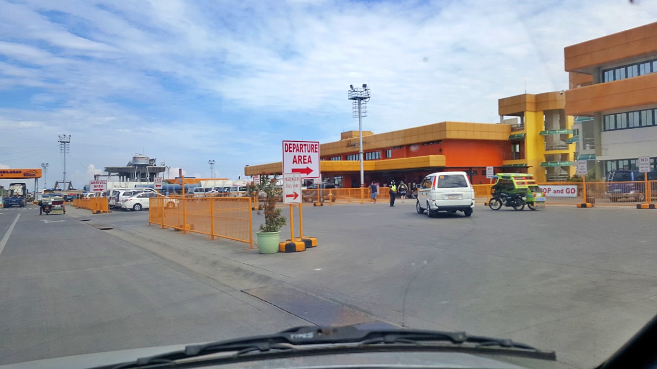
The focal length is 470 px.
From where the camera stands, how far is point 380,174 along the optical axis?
59.9 m

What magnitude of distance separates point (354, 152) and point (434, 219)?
4616 centimetres

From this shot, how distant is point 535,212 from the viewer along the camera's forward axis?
2188 cm

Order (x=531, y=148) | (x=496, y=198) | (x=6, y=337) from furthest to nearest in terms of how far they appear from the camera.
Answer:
(x=531, y=148) > (x=496, y=198) > (x=6, y=337)

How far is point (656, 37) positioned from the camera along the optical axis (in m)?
35.6

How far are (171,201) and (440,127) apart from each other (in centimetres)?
3613

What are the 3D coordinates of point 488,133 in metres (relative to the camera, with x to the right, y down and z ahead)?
(17.64, -5.66, 52.16)

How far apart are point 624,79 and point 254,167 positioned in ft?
167

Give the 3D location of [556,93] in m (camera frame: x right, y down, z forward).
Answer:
(24.22, -9.70, 50.25)

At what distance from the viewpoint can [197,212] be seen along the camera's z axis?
56.5 feet

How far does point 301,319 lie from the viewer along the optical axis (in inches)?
252

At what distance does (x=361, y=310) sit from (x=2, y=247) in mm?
13967

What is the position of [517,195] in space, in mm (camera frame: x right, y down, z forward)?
(9341, 535, 23328)

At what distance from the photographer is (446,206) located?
66.6 feet

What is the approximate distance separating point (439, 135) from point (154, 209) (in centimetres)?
3502

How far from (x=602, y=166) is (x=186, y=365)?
152 ft

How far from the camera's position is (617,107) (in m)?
38.3

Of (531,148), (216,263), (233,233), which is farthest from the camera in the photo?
(531,148)

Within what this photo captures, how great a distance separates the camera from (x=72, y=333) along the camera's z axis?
588 cm

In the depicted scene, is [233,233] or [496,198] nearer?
[233,233]

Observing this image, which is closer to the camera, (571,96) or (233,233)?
(233,233)

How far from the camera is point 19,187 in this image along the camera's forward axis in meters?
72.6

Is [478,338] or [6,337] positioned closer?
[478,338]
